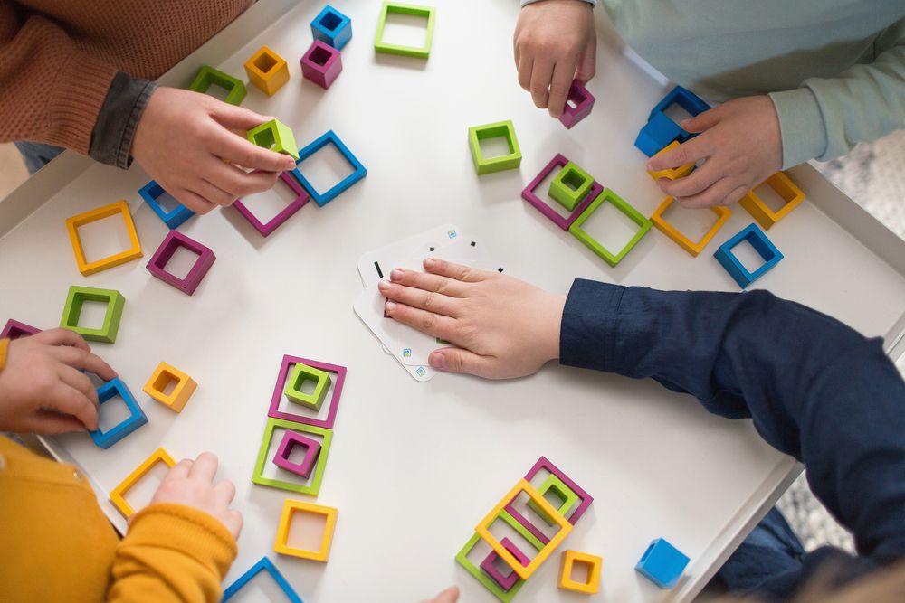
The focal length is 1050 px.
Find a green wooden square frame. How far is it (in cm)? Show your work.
Pixel: (318, 467)
Opposite edges: (252, 478), (332, 437)
Size in pixels = √((332 - 252)² + (478 - 437)²) = 90 px
True size ≈ 6.2 cm
Distance = focal length · true size / size in pixels = 1050 · 6.2 / 90 = 72.3 cm
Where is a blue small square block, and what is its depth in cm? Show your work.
Pixel: (342, 183)
Opposite edges: (325, 204), (332, 130)
Size in pixels = √((332 - 325)² + (204 - 130)²) = 74 px
True size ≈ 5.7 cm
Distance = focal length · true size / size in pixels = 1050 · 5.7 / 74 = 80.9 cm
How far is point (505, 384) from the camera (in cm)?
75.5
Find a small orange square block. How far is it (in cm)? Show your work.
Pixel: (546, 511)
Opposite edges: (516, 573), (533, 486)
Size in pixels = √((533 - 516)² + (573 - 486)²) = 89 px
True size ≈ 6.0 cm
Distance = focal length · true size / size in pixels = 1050 · 6.0 / 89 = 70.8 cm
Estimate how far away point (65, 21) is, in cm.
76.0
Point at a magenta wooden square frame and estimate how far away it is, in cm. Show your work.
Pixel: (565, 480)
Opposite edges: (519, 522), (574, 482)
Size in pixels = √((574 - 519)² + (522 - 482)²) = 68 px
True size ≈ 4.7 cm
Distance = focal length · true size / size in pixels = 1050 · 4.7 / 68 = 72.6 cm
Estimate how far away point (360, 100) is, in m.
0.835
